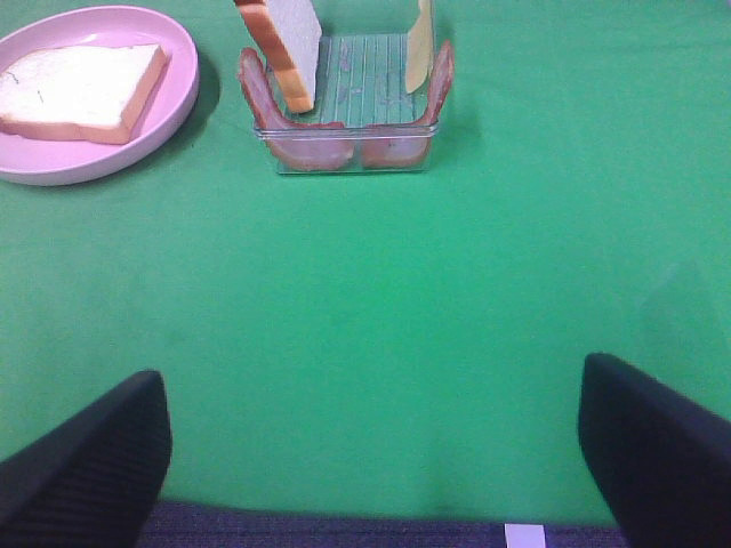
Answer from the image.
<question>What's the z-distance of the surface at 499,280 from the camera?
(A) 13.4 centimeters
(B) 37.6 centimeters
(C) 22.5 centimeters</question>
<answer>B</answer>
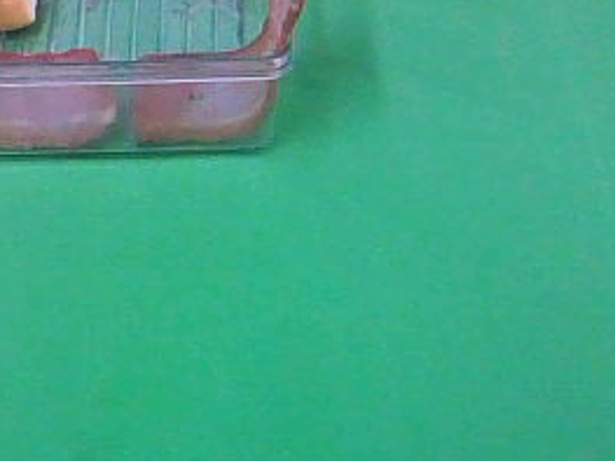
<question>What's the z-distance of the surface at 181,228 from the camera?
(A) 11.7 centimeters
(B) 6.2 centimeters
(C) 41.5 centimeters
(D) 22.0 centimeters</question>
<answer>C</answer>
